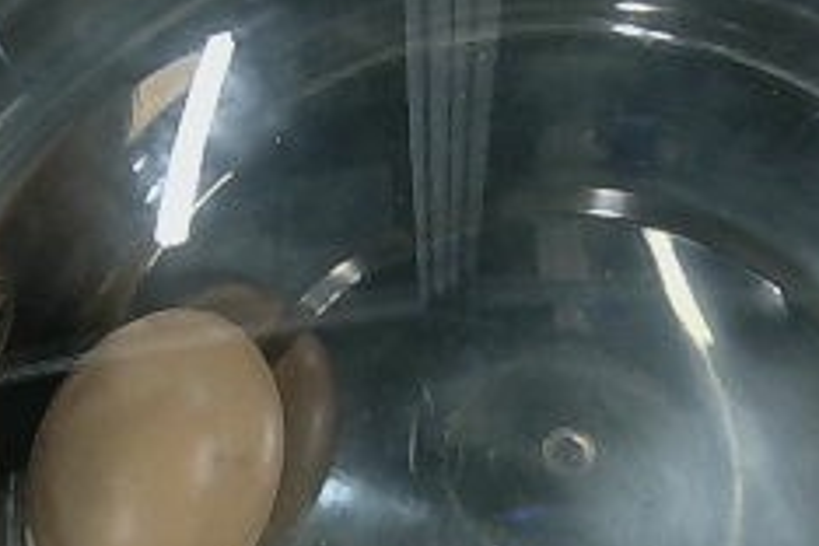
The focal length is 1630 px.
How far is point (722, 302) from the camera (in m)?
0.289
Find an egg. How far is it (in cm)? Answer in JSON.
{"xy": [155, 463], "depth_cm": 27.1}
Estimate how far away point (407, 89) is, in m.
0.255
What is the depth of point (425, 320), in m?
0.291
